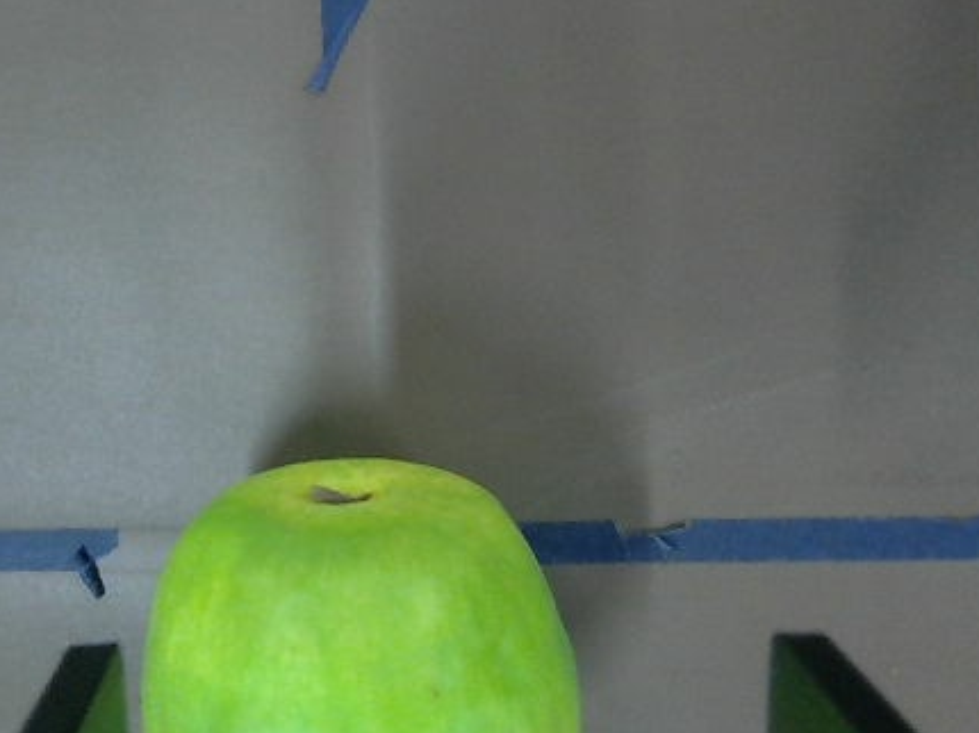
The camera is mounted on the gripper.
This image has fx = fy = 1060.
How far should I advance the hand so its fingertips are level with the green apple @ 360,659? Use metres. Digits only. 0.005
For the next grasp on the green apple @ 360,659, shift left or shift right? left
